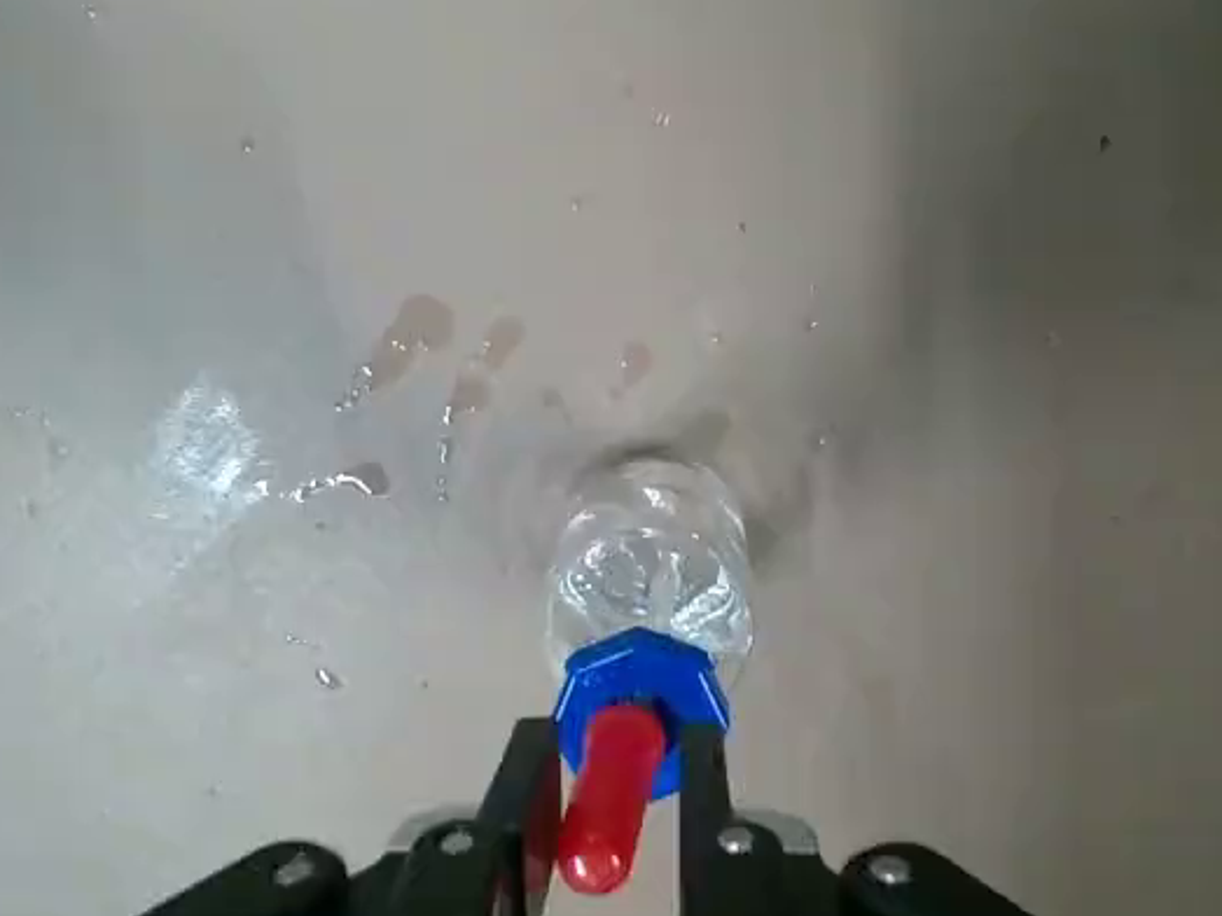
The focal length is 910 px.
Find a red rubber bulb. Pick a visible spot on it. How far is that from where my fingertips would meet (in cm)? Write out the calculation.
Where the fingertips would meet: at (624, 765), depth ≈ 15.6 cm
Red rubber bulb: at (594, 842), depth ≈ 14.3 cm
Ahead = object depth − fingertip depth = 14.3 − 15.6 = -1.3 cm
Right of the fingertips ≈ -0.4 cm
Down from the fingertips ≈ 0.8 cm
Distance = √(ahead² + right² + down²) = √((-1.3)² + (-0.4)² + 0.8²) = 1.6 cm
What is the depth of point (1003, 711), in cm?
29.7
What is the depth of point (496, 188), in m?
0.257
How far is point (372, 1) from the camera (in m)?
0.245
